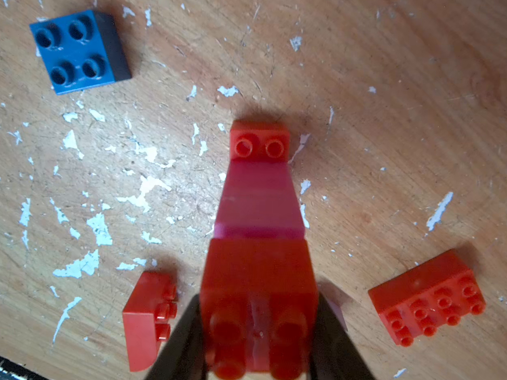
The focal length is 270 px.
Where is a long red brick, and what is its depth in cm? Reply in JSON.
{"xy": [428, 296], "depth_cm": 17.5}
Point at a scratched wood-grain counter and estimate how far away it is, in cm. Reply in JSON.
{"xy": [466, 42], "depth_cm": 14.8}
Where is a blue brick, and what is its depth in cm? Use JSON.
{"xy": [79, 51], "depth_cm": 13.1}
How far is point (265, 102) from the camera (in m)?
0.157
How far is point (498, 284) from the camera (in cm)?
19.6
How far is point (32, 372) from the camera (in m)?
0.227
